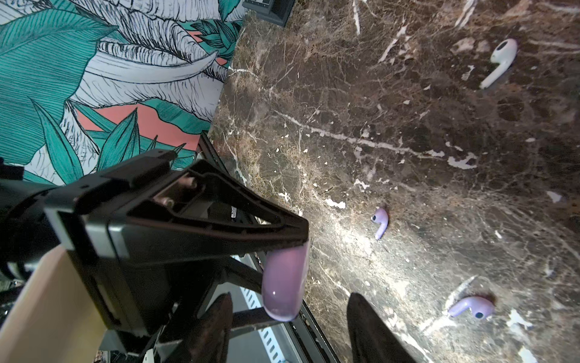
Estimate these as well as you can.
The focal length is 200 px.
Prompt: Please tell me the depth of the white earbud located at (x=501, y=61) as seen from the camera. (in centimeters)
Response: 16.4cm.

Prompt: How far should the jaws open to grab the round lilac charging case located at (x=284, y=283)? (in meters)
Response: 0.021m.

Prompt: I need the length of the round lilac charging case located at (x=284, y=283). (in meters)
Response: 0.036m.

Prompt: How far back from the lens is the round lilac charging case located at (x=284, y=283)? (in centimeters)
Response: 9.9cm.

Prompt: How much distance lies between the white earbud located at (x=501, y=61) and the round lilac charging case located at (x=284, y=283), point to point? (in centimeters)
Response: 23.2cm.

